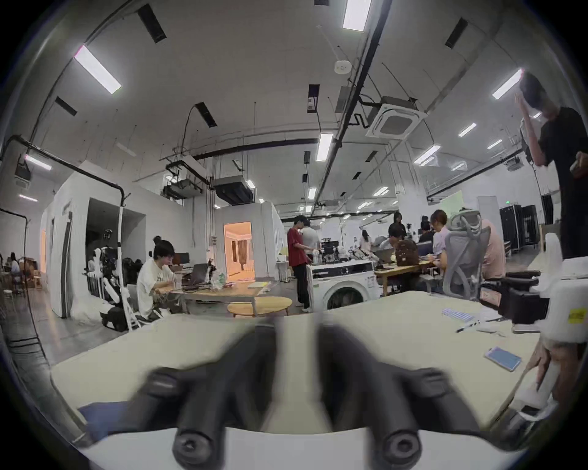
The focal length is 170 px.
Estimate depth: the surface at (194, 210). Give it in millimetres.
5746 millimetres
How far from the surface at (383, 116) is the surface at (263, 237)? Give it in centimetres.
535.8 centimetres
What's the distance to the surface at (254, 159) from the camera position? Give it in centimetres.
682.7 centimetres
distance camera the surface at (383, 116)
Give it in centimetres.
246.8 centimetres
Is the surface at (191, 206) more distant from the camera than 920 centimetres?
no
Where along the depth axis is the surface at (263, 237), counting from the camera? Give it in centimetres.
640.1 centimetres
